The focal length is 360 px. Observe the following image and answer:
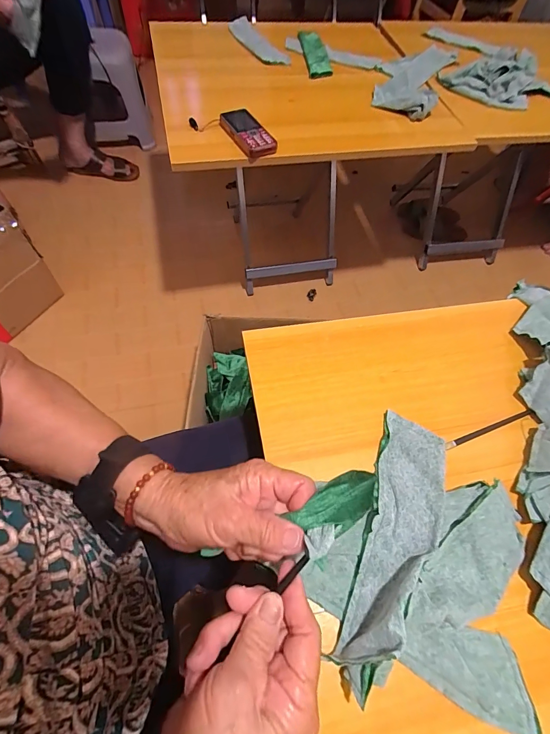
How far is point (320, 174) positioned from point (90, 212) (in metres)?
0.948

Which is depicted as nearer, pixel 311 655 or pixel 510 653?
pixel 311 655

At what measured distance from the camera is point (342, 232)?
1619 mm

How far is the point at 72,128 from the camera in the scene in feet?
4.350

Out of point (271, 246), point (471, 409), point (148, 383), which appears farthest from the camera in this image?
point (271, 246)

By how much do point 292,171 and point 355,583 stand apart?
1.237 meters

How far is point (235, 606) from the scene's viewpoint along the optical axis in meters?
0.256

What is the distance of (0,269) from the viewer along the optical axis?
2.863 ft

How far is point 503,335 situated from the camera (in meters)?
0.463

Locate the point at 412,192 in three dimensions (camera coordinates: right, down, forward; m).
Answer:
(0.542, -0.686, 1.401)

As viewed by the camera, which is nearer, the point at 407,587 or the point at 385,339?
the point at 407,587

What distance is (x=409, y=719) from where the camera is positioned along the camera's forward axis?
0.898ft

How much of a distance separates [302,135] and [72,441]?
70.0 centimetres

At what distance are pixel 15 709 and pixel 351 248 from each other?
5.542 ft

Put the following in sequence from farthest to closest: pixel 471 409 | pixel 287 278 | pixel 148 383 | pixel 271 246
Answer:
1. pixel 271 246
2. pixel 287 278
3. pixel 148 383
4. pixel 471 409

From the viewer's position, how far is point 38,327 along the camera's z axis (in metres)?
1.015

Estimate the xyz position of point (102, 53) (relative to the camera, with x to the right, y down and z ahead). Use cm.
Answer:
(-61.7, -112.1, 127.6)

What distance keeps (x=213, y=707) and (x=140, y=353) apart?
909mm

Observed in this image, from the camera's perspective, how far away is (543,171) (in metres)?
1.275

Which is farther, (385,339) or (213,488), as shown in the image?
(385,339)

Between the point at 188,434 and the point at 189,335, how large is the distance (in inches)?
25.13

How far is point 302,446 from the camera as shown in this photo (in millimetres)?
372

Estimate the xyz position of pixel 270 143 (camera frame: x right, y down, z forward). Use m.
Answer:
(-0.008, -0.392, 0.623)
